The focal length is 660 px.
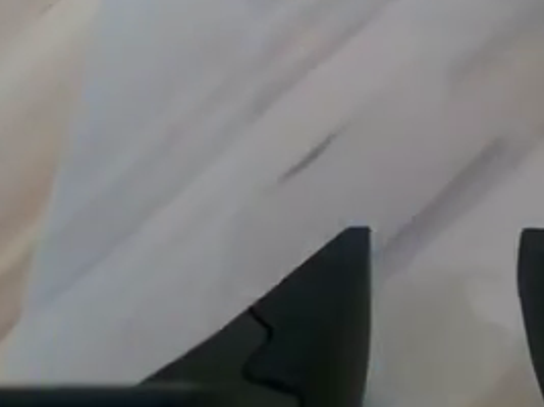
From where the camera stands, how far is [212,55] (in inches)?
9.10

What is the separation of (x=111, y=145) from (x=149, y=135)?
0.013 m

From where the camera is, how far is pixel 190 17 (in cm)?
23.6

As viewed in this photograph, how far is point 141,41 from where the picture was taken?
0.238 metres

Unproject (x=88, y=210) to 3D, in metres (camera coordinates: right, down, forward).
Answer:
(-0.058, 0.002, 0.230)

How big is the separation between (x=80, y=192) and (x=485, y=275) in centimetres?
13.5

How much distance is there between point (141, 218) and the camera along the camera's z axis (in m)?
0.226

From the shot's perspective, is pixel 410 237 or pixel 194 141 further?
pixel 194 141

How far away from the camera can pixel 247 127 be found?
224 millimetres

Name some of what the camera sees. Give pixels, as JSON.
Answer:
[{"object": "soft clear bag", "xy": [341, 41]}]

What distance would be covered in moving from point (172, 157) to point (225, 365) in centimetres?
16.6

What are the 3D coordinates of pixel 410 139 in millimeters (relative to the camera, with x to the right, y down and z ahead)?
(46, -21, 212)

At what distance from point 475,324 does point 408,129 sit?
2.59 inches

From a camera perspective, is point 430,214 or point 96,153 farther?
point 96,153

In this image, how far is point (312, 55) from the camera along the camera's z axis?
0.735ft

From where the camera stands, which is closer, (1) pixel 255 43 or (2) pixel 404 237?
(2) pixel 404 237

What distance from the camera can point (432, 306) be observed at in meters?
0.201

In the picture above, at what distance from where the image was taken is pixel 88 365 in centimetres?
22.0
